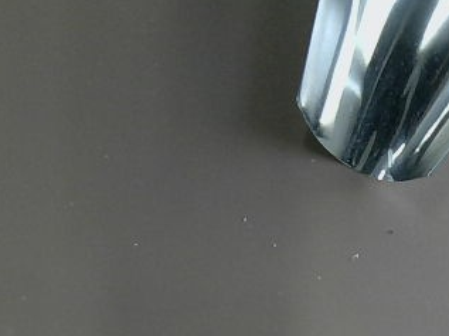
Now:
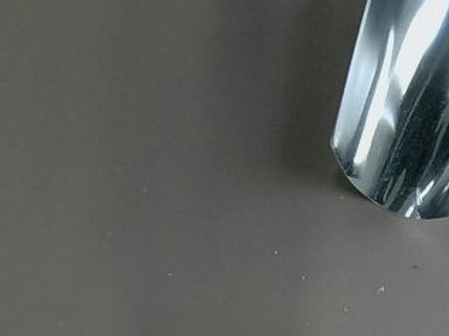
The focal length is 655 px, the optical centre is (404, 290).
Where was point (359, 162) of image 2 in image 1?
[328, 122]
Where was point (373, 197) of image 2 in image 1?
[344, 160]
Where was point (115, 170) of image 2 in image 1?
[75, 137]
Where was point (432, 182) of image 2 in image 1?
[404, 142]
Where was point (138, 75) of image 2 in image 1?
[95, 37]
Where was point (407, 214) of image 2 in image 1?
[379, 177]
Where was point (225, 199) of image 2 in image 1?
[191, 165]
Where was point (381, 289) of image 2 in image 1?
[356, 257]
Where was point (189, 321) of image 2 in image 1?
[156, 293]
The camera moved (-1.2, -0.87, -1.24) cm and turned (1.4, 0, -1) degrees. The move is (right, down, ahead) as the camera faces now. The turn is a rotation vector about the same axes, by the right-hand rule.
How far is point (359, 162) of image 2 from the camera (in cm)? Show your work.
Same point in image 1: (328, 122)
Lens distortion: small
With the camera's turn undone = (328, 122) rotated by (-1.4, 0, 1) degrees = (331, 138)
Shift in x = 331 − 359 = -28 px
Pixels from centre = 331 − 404 = -73 px
Depth = (focal length × move right − pixels from centre × move ahead) / shift = (655 × (-1.2) − (-73) × (-1.24)) / (-28) = (-786 − 90.52) / (-28) = -876.52 / (-28) = 31.3 cm
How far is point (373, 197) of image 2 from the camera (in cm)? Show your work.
Same point in image 1: (344, 160)
Lens distortion: small
With the camera's turn undone = (344, 160) rotated by (-1.4, 0, 1) degrees = (346, 176)
Shift in x = 346 − 373 = -27 px
Pixels from centre = 346 − 404 = -58 px
Depth = (focal length × move right − pixels from centre × move ahead) / shift = (655 × (-1.2) − (-58) × (-1.24)) / (-27) = (-786 − 71.92) / (-27) = -857.92 / (-27) = 31.8 cm
